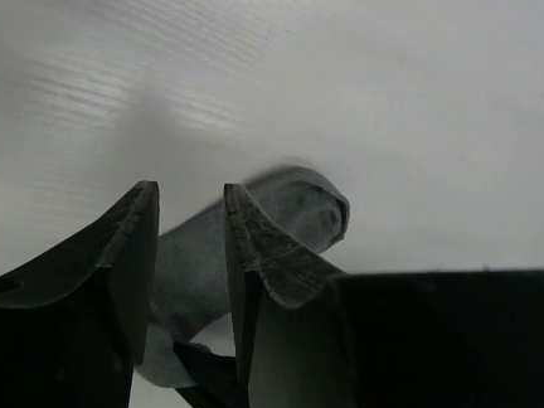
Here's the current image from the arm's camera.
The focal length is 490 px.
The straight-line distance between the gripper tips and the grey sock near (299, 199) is 0.14 meters.
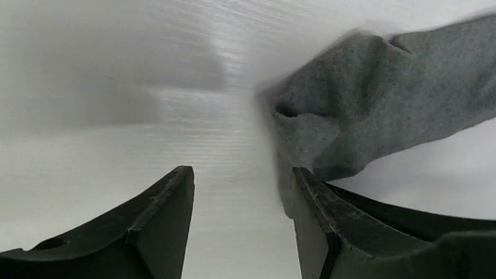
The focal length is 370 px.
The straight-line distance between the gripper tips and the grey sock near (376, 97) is 0.09 meters.
